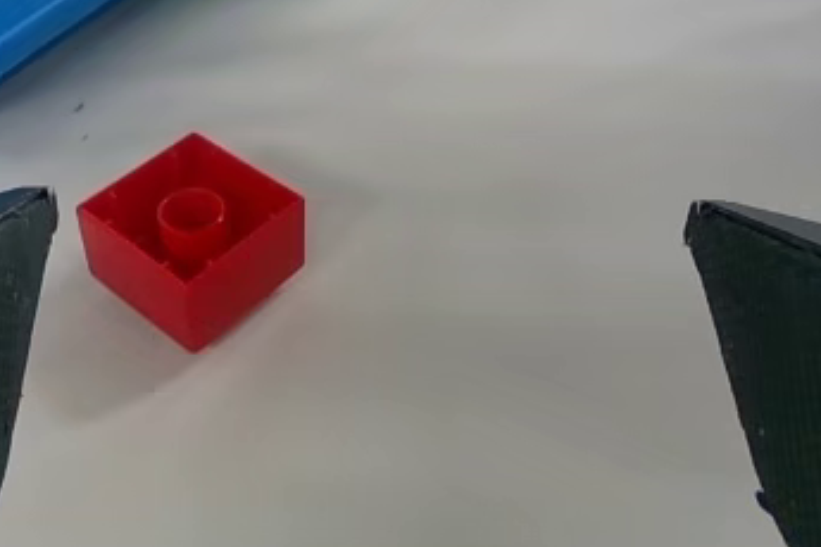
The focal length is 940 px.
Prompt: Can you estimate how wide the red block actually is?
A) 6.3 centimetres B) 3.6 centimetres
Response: B) 3.6 centimetres

